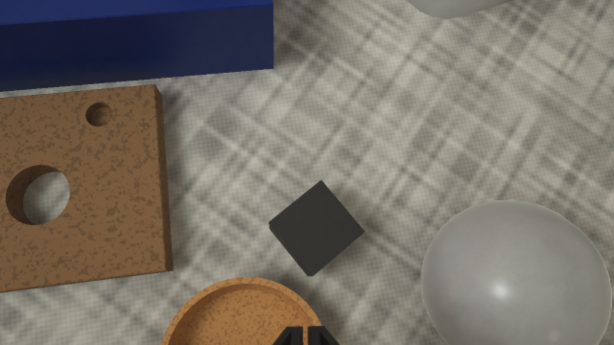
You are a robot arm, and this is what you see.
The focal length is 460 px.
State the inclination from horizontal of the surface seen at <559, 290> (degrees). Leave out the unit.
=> 4
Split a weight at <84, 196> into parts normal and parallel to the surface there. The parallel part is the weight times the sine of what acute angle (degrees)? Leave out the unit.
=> 0
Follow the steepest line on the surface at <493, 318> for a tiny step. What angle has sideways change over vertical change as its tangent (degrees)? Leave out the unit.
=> 52
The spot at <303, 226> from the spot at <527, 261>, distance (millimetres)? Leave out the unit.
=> 82
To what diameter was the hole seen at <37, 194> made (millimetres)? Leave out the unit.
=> 26
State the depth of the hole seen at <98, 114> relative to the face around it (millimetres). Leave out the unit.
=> 6
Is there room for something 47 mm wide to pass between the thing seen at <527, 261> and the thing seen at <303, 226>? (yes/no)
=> no
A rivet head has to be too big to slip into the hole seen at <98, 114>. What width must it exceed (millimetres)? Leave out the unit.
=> 11
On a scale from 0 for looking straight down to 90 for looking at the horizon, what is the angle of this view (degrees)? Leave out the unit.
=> 14
